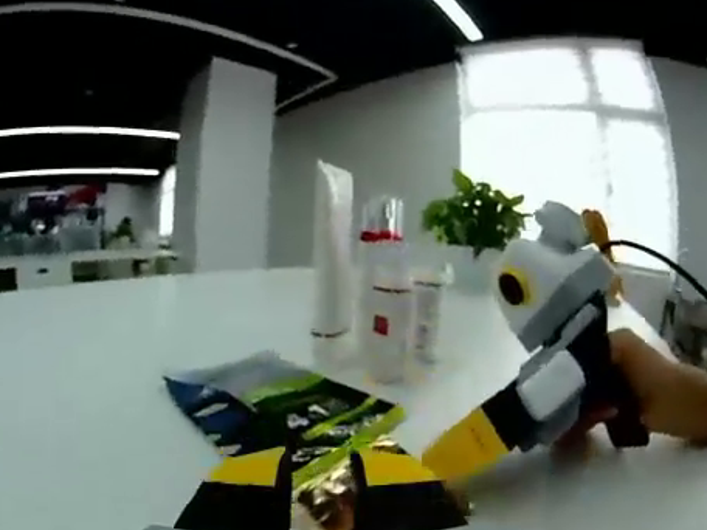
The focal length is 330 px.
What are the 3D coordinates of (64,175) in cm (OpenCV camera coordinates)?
(-414.1, -148.5, 330.6)

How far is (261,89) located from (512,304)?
3.168 m

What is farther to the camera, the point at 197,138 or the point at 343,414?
the point at 197,138

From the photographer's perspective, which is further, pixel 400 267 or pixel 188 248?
pixel 188 248

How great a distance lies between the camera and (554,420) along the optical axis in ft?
0.409

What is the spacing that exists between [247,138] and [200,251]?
1.088 m

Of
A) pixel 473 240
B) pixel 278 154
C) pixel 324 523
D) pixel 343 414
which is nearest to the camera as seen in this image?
pixel 324 523

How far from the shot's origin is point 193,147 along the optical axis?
2471 millimetres

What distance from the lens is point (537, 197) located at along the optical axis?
2.081 m

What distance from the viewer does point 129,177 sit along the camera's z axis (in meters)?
4.120

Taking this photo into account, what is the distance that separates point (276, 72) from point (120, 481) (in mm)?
3594

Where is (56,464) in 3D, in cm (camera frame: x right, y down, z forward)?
(-15.9, 10.5, 9.7)

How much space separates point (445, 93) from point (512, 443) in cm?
288.5

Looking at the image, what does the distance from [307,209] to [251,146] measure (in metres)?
0.945

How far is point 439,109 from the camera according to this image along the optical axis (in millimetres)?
2496

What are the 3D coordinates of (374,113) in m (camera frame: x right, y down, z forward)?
(0.228, -1.433, 2.890)

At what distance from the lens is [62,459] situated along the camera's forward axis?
4.03 inches

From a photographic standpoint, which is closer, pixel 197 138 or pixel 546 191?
pixel 546 191

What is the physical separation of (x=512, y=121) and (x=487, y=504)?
2.644m

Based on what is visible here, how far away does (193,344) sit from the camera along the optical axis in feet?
1.045

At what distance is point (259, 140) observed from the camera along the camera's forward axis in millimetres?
2763

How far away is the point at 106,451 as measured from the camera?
124 millimetres

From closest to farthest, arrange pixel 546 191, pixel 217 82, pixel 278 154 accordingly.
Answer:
pixel 546 191, pixel 217 82, pixel 278 154
